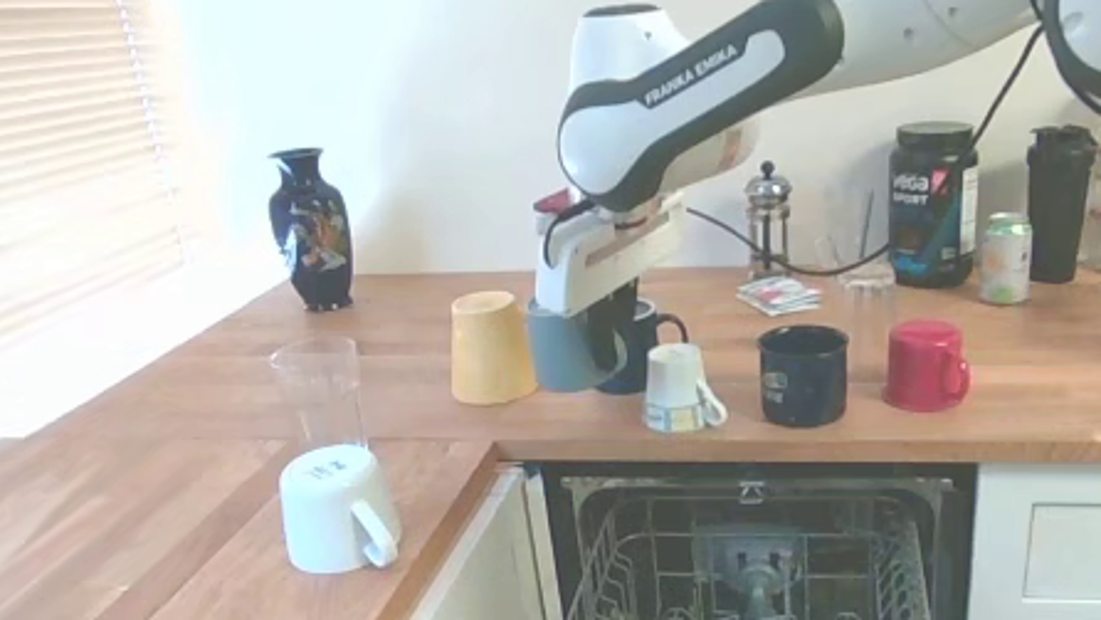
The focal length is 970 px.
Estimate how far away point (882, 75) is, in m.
0.636
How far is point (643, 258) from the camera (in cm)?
95.4
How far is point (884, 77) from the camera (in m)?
0.641
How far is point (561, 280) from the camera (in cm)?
86.3
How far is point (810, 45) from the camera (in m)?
0.611
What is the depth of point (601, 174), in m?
0.730
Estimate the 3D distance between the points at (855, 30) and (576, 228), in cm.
32.8
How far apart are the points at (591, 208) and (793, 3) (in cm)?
31.3
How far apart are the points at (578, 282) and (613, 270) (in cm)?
5.3
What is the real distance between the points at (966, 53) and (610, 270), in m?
0.394
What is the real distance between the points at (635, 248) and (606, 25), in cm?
21.6
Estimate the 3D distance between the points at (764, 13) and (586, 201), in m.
0.289
